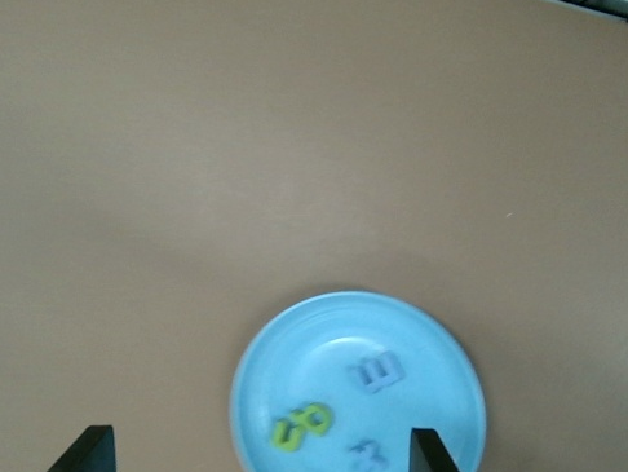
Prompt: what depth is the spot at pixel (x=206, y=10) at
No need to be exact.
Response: 465 millimeters.

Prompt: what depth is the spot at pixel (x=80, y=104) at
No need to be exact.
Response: 481 millimeters.

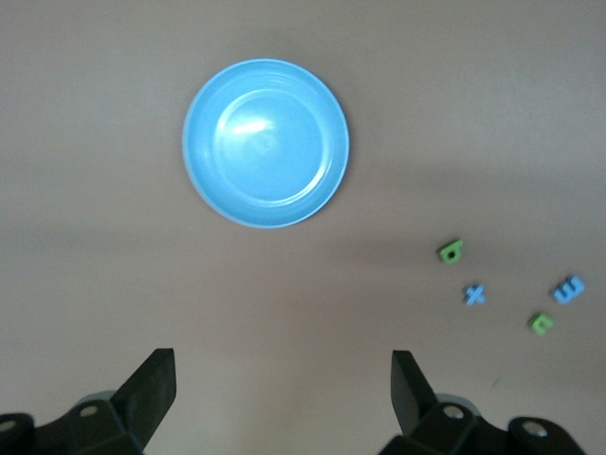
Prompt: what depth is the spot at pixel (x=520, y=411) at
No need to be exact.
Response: 553 millimeters.

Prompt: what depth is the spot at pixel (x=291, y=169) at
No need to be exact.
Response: 465 millimeters.

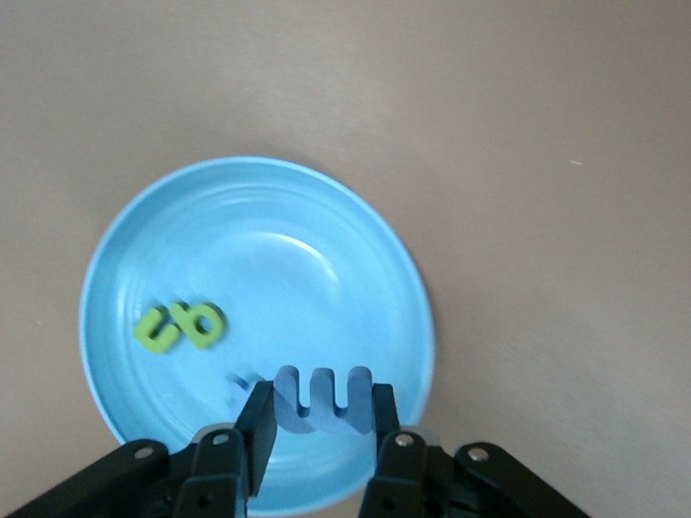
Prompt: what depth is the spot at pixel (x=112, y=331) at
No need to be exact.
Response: 248 millimeters.

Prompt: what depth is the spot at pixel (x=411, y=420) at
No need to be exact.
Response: 218 millimeters.

